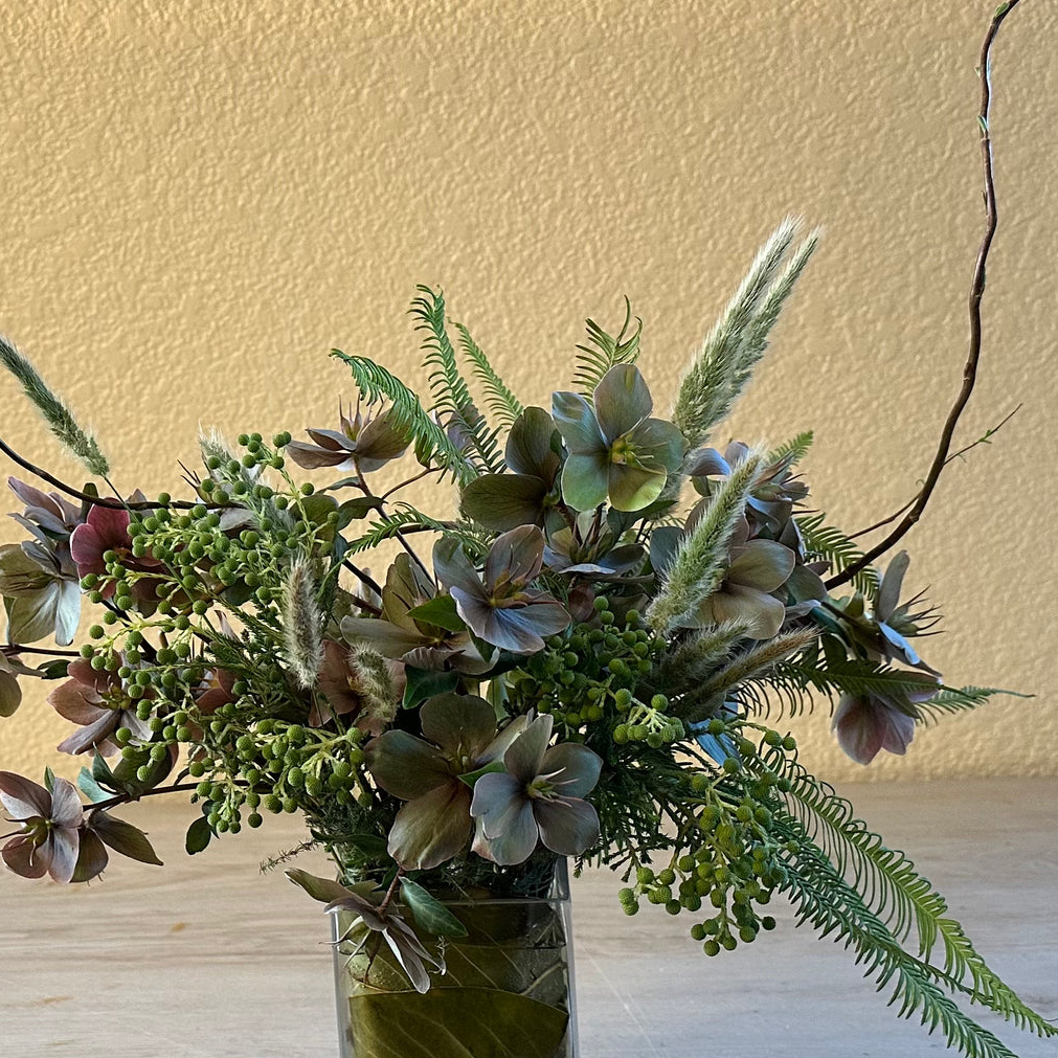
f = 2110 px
From the viewpoint of this photo, the floral arrangement is eighty-five centimetres away.
Tip to tip, the green berry cluster @ (724, 852) measures about nine centimetres.
Measured end to end, the hellebore flower @ (437, 775) is approximately seven centimetres.
